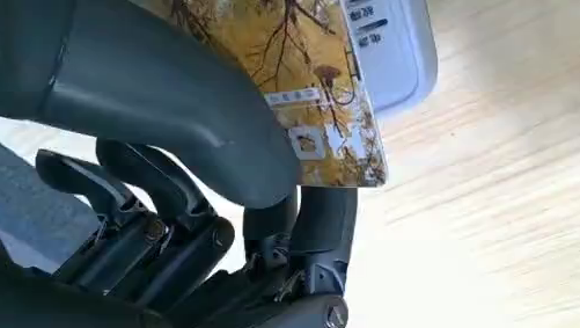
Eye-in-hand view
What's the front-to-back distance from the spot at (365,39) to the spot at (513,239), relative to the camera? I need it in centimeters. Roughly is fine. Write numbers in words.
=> Ten centimetres
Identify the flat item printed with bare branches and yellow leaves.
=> It is a card with an autumn tree picture on it.
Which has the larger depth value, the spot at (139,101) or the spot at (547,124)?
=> The spot at (547,124)
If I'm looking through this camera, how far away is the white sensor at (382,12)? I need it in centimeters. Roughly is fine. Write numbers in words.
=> Thirteen centimetres
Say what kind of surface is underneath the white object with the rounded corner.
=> The white object is above a pale surface with a wood grain.
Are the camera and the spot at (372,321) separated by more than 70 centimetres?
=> No
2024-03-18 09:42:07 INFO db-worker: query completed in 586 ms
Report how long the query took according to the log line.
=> 586 ms
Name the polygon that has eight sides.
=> An octagon
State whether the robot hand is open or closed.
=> The hand is closed, pinching something between its thumb and fingers.
